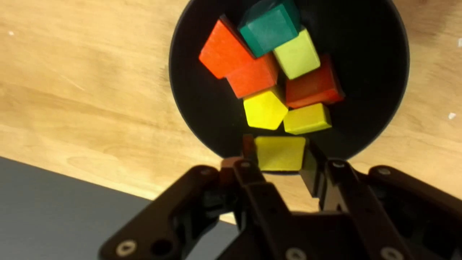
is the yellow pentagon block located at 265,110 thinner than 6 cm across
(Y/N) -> Y
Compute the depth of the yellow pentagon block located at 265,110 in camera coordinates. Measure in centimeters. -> 23.4 cm.
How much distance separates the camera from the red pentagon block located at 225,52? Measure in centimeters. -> Its depth is about 20.5 cm.
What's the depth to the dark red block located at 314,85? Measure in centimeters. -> Depth: 21.8 cm.
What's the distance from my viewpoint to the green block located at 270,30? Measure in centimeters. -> Close to 19.3 cm.
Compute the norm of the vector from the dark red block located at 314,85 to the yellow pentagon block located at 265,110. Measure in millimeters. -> Somewhere around 46 mm.
